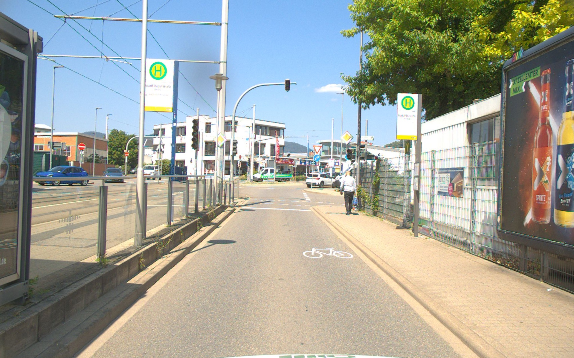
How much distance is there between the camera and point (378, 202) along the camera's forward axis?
18.0m

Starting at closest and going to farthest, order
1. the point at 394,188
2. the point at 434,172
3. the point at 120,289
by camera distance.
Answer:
the point at 120,289 < the point at 434,172 < the point at 394,188

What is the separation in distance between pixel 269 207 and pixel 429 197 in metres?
9.56

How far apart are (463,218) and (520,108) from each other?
409 cm

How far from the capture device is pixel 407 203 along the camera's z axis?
14.3 meters

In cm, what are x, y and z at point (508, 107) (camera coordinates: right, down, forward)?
(362, -109, 805)

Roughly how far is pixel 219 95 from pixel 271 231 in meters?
6.22

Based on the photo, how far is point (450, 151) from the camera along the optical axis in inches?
482

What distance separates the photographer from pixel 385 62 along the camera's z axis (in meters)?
15.7

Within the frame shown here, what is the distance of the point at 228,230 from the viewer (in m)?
13.2

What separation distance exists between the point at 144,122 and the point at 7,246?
3.92 meters

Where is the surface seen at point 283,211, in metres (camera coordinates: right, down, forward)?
(-0.34, 1.41, 20.14)

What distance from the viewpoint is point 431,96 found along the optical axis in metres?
17.2

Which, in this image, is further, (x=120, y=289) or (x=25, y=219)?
(x=120, y=289)

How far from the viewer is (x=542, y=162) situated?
22.8 feet

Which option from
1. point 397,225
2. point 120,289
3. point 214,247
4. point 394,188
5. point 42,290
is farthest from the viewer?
point 394,188

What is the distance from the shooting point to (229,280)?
6990 mm

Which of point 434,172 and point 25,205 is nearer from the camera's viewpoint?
point 25,205

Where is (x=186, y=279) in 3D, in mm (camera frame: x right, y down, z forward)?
(-1538, 1441, 7078)

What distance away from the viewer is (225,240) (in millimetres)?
11335

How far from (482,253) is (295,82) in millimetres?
18903

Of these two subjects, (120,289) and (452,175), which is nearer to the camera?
(120,289)

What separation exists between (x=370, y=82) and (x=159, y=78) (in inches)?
401
